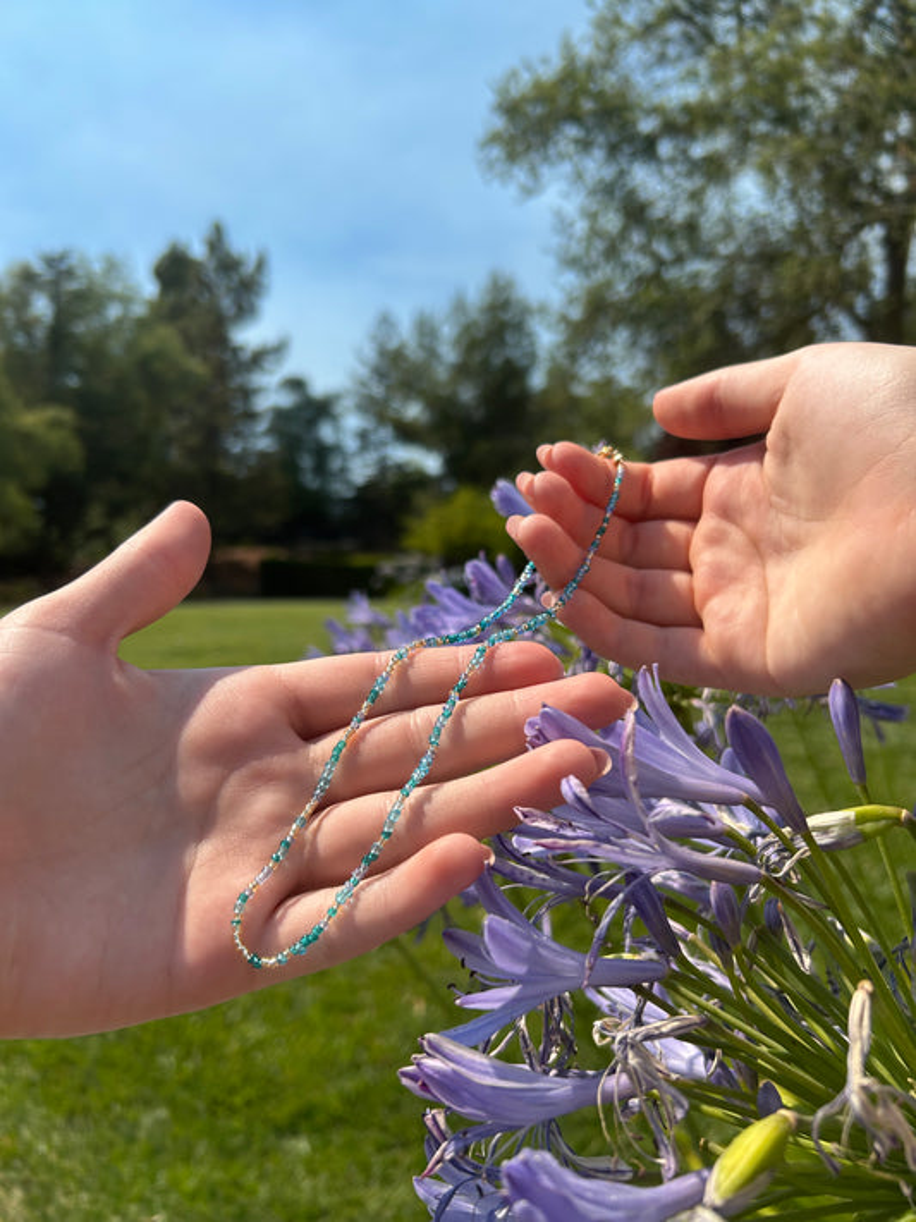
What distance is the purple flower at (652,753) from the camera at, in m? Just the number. 0.345
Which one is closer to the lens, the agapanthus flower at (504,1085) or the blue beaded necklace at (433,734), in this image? agapanthus flower
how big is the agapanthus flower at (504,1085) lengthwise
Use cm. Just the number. 4.8
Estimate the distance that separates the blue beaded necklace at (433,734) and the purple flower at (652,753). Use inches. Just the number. 3.1
